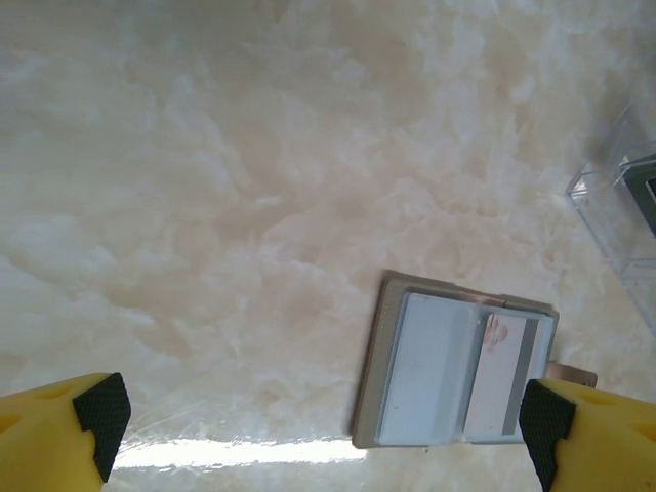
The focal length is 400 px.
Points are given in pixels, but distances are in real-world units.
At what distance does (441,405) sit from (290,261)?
139 millimetres

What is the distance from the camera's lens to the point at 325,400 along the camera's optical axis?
0.237 metres

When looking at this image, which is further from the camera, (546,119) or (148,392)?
(546,119)

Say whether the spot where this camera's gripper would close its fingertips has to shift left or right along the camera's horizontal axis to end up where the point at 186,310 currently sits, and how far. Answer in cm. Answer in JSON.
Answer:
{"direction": "left", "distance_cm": 6.8}

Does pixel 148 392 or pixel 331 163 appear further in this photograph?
pixel 331 163

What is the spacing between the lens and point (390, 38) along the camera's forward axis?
0.232 m

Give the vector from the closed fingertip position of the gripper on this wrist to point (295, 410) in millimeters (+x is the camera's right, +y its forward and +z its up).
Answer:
(-15, 136, -58)

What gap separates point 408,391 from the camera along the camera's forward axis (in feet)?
0.819

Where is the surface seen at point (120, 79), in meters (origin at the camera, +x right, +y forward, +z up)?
(-0.091, 0.181, 0.077)

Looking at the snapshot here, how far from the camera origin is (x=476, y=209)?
0.881 ft

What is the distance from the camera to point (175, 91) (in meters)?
0.190

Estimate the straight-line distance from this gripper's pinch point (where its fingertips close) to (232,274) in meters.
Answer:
0.126

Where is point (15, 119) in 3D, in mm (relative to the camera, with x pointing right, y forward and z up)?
(-128, 167, 55)

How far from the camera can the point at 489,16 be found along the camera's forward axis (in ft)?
0.848

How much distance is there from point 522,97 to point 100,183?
0.267 m

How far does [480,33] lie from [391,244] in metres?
0.149

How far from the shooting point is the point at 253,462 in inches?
8.76

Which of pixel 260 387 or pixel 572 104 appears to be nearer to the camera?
pixel 260 387

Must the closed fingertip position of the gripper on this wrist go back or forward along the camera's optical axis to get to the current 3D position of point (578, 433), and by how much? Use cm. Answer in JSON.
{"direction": "back", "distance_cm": 1.9}

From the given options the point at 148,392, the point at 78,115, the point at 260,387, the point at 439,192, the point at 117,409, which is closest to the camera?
the point at 117,409

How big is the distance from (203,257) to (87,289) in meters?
0.054

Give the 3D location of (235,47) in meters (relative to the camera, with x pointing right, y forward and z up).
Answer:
(-0.043, 0.199, 0.100)

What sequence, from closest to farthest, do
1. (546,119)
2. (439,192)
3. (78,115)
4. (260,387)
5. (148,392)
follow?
(78,115) < (148,392) < (260,387) < (439,192) < (546,119)

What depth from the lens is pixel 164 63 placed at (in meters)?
0.187

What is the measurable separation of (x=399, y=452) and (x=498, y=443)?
3.29 inches

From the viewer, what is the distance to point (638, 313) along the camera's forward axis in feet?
1.153

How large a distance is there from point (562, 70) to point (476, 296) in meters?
0.176
